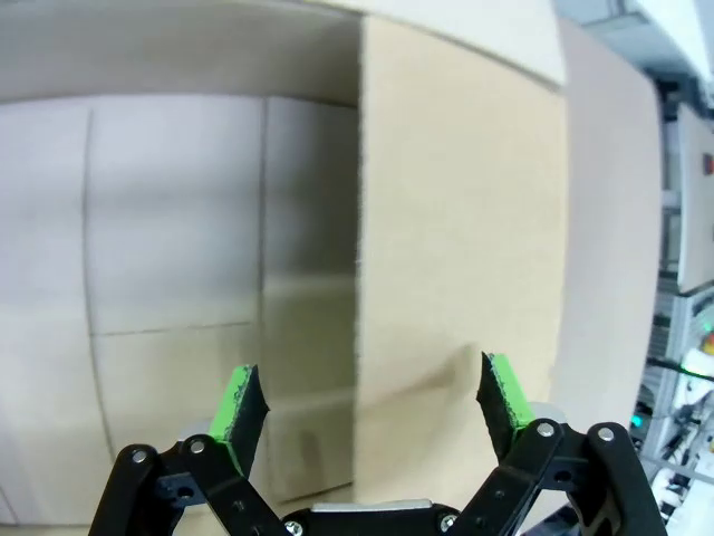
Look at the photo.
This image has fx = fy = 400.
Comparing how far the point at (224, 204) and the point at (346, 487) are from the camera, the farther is the point at (346, 487).
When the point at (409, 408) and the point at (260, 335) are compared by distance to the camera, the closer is the point at (409, 408).
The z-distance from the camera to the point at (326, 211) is 22.9 cm.
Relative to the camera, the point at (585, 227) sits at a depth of 36.3 cm.
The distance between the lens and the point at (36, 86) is 12.7 cm.
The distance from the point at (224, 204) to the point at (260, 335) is 7.4 cm.
